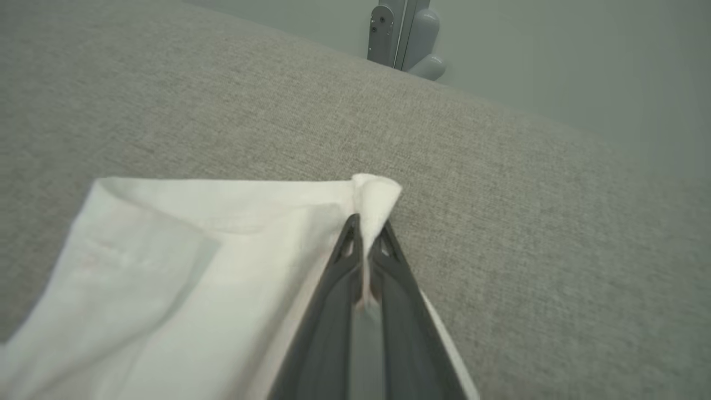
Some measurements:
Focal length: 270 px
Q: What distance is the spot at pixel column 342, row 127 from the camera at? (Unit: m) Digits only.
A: 0.139
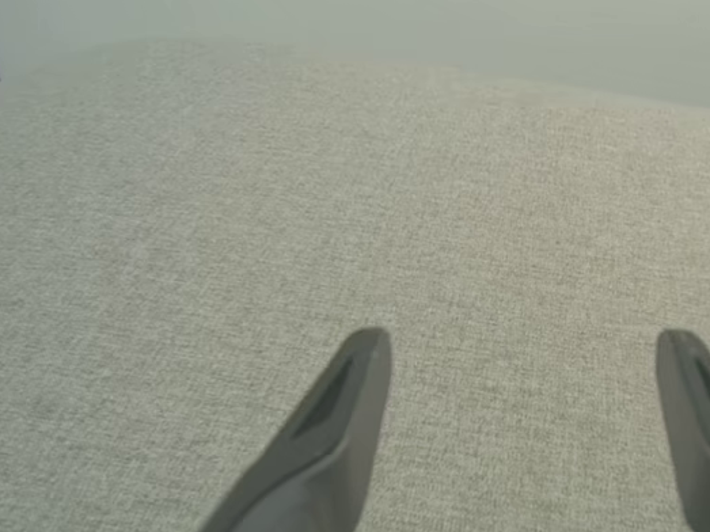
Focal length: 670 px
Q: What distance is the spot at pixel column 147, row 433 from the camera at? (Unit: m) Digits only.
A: 0.207
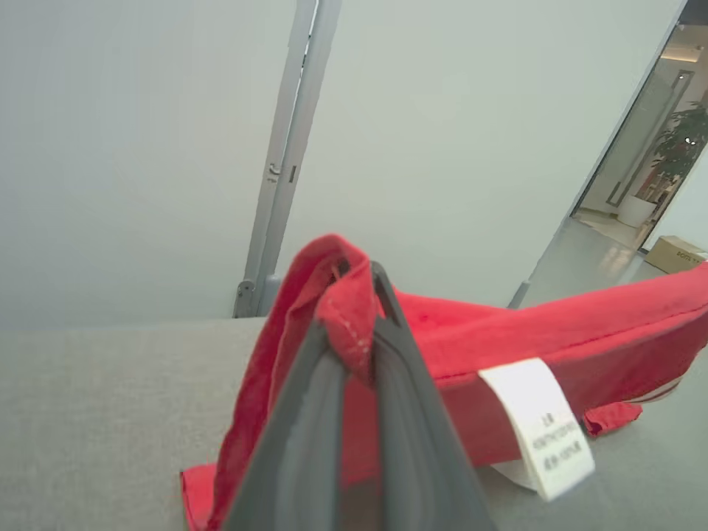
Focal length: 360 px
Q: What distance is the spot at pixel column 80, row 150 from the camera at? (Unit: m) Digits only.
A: 0.526
